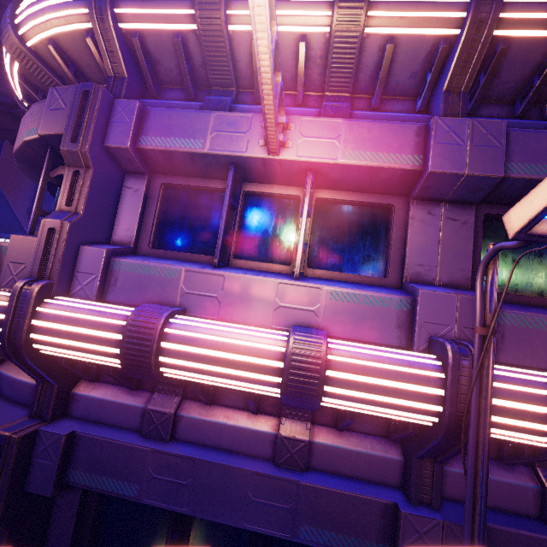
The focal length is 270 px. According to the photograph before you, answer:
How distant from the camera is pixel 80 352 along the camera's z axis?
327 cm

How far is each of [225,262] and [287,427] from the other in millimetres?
2454

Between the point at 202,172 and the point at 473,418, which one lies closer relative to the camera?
the point at 473,418

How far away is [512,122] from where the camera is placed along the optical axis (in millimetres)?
3834

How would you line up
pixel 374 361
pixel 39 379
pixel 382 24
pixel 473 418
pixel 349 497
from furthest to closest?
1. pixel 39 379
2. pixel 382 24
3. pixel 349 497
4. pixel 374 361
5. pixel 473 418

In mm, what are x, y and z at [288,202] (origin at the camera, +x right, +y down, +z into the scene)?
(245, -1167, 4473)

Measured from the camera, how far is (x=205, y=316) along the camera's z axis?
12.0 feet

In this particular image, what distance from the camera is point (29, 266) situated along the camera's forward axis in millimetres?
3604

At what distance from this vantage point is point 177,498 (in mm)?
3379

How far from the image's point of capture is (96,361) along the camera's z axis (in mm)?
3350

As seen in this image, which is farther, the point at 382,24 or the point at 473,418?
the point at 382,24

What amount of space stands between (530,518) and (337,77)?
20.2 feet

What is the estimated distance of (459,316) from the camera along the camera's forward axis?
125 inches

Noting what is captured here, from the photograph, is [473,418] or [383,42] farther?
[383,42]

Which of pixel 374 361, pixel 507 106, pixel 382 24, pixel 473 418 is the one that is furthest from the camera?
pixel 507 106

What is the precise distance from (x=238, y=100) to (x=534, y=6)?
12.7ft

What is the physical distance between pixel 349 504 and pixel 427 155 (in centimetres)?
439

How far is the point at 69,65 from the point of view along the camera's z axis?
4.64 m

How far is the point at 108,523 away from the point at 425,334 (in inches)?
209

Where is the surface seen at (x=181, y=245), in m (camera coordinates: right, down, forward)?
(-1.54, -0.46, 4.57)

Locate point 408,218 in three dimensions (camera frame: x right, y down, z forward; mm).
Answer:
(1966, -805, 3994)

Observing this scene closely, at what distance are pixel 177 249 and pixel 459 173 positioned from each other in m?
4.18

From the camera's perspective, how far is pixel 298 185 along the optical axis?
4262 mm
